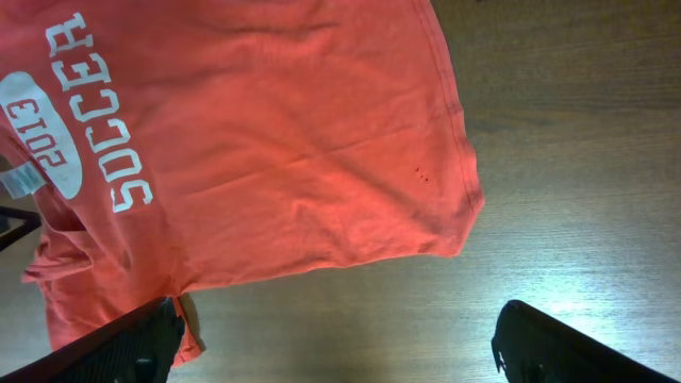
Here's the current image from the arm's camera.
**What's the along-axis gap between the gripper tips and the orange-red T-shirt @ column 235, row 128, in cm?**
~29.3 cm

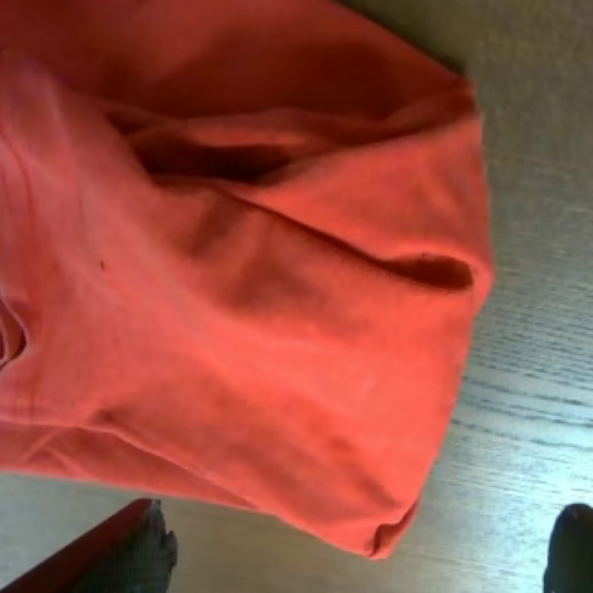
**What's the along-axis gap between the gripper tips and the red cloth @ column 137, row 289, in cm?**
~9.8 cm

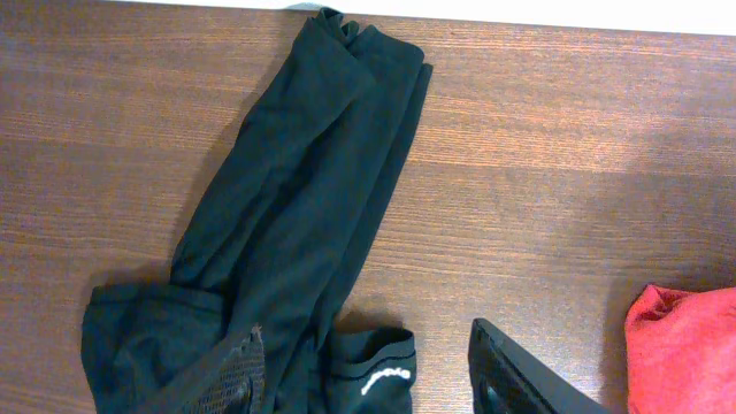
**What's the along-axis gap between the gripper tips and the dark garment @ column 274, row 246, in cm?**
~20.7 cm

